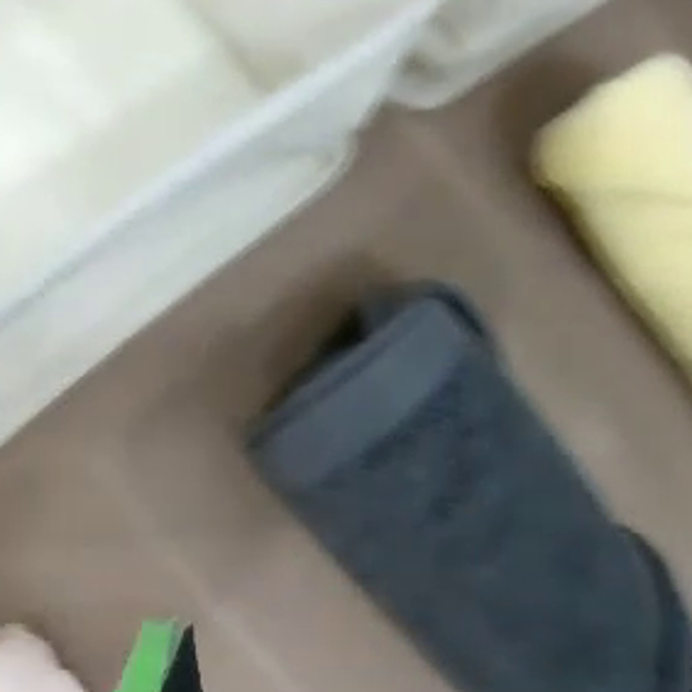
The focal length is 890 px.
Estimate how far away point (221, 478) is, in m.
0.327
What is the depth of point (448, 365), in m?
0.287
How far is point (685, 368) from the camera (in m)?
0.383
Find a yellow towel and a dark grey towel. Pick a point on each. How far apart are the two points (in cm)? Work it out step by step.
Yellow towel: pixel (666, 187), depth ≈ 33.9 cm
Dark grey towel: pixel (404, 448), depth ≈ 28.2 cm
Offset across the image ≈ 14.2 cm
Depth offset = 33.9 − 28.2 = 5.7 cm
Distance = √(offset across the image² + depth offset²) = √(14.2² + 5.7²) = 15.3 cm
